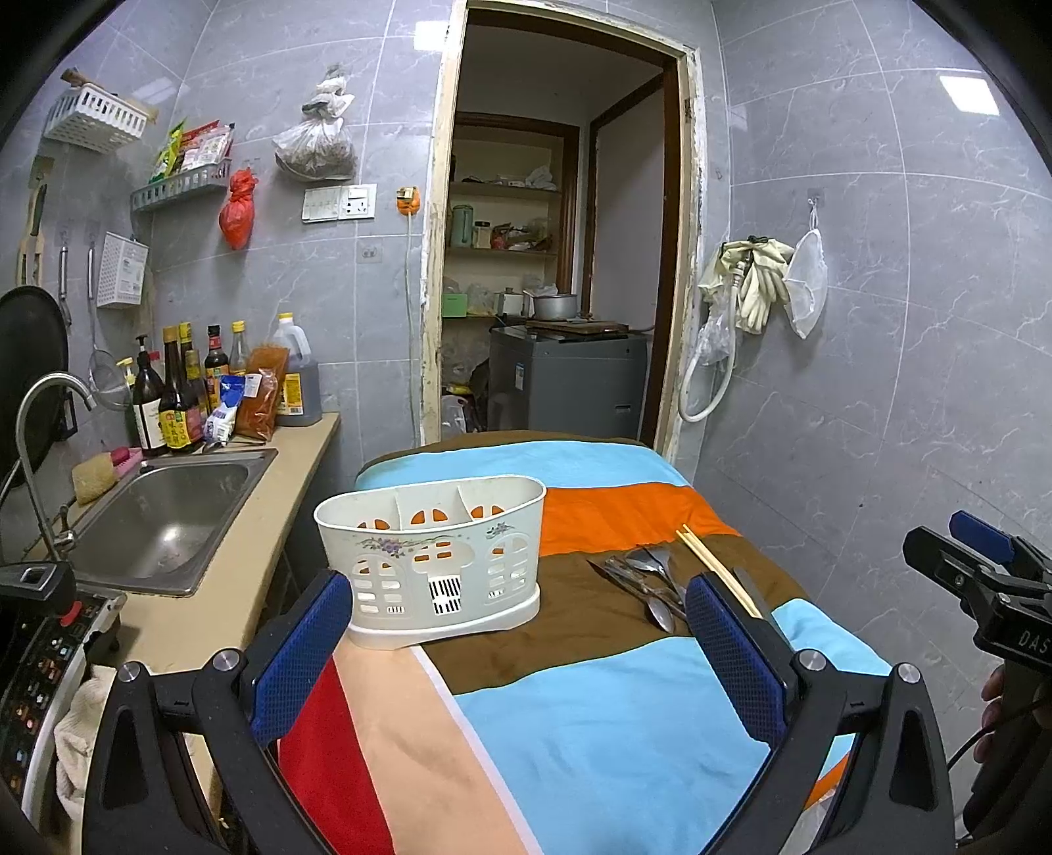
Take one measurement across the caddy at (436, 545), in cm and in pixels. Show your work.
True size ≈ 13.6 cm
Edge pixels: (427, 482), (449, 636)
Apparent size = √((449 - 427)² + (636 - 482)²) = 156 px
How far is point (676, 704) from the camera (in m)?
0.258
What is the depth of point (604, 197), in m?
1.712
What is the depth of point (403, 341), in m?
0.895
